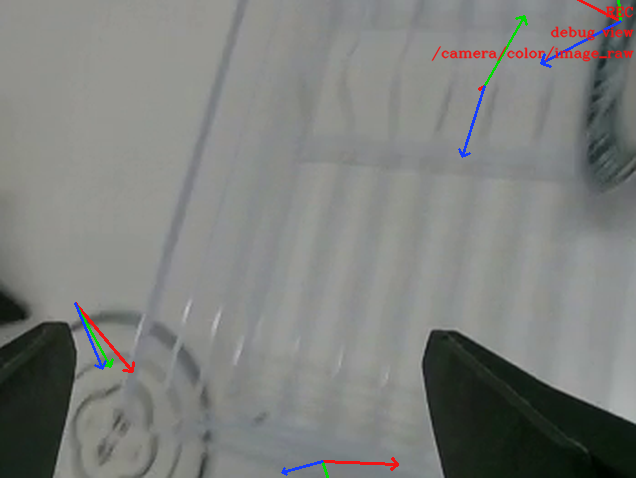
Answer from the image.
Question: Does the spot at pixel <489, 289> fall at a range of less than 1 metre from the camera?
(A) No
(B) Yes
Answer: (B) Yes

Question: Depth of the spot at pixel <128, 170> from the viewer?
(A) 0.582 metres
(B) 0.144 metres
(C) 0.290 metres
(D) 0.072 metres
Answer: (A) 0.582 metres

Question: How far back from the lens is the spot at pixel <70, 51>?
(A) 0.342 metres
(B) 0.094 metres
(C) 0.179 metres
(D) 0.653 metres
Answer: (D) 0.653 metres

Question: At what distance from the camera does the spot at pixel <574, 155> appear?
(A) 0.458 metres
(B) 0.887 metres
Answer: (A) 0.458 metres

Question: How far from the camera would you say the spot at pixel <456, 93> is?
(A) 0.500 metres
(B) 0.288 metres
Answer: (A) 0.500 metres

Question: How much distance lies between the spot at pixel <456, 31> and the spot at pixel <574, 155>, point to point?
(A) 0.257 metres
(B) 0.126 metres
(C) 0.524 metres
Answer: (B) 0.126 metres

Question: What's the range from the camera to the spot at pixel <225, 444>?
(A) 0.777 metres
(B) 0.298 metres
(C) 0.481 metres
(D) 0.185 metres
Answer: (C) 0.481 metres

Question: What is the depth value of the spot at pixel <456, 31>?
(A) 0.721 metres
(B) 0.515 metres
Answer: (B) 0.515 metres

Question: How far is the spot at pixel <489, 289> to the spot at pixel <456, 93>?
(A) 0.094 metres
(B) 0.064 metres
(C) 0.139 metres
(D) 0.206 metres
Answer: (C) 0.139 metres

